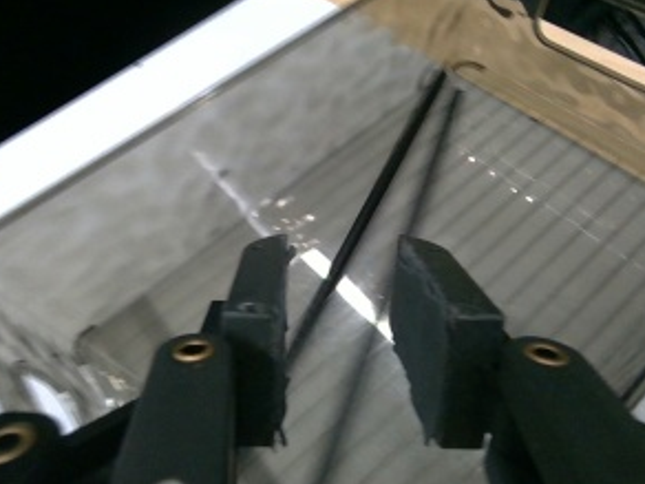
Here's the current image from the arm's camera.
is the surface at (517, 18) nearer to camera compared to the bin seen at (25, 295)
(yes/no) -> no
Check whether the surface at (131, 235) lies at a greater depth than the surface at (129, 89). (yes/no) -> no
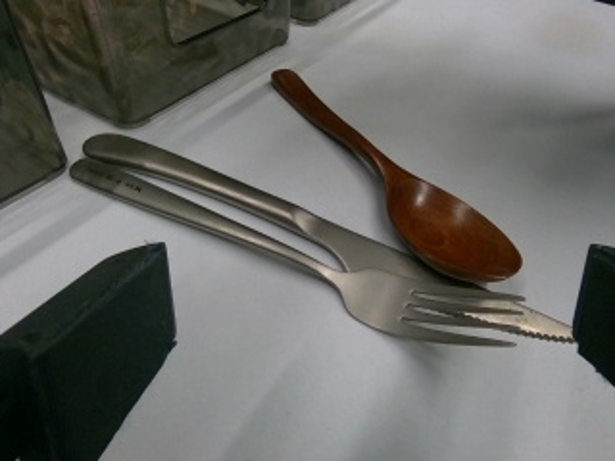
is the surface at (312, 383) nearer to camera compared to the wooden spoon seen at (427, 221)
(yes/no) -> yes
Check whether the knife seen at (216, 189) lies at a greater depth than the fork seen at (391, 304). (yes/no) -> yes
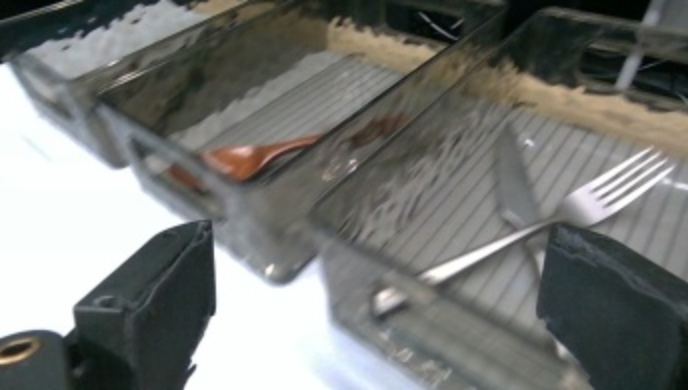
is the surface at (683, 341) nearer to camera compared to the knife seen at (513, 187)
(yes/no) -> yes
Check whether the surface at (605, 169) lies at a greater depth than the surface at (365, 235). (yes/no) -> yes
